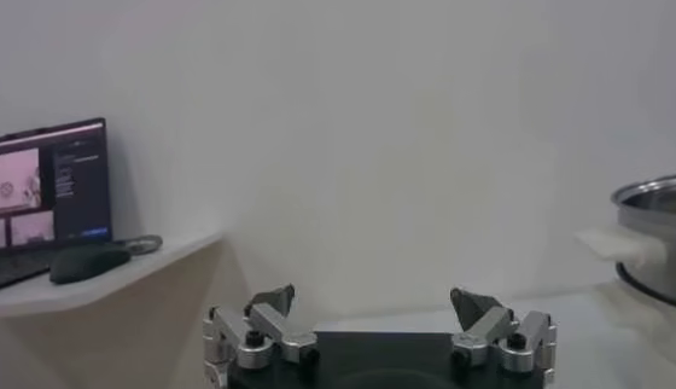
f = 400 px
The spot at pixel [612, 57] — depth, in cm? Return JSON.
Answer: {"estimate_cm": 62.8}
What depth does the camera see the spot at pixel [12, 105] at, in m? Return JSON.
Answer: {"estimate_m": 0.894}
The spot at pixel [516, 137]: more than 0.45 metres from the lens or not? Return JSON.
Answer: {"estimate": true}
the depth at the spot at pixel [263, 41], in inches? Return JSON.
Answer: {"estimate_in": 29.8}
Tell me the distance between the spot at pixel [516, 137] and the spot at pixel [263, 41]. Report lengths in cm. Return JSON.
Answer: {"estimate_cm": 49.4}
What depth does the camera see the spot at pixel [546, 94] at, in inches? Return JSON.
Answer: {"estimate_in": 25.8}
